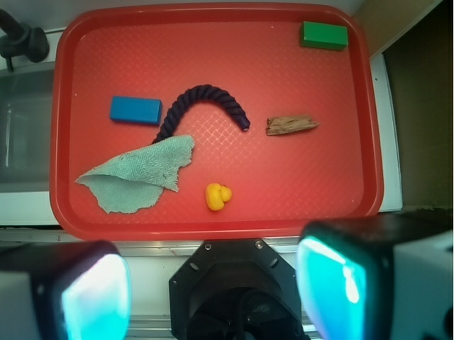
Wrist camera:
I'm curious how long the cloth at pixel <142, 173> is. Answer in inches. 5.3
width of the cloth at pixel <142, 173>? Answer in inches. 2.9
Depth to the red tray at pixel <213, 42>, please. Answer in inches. 12.6
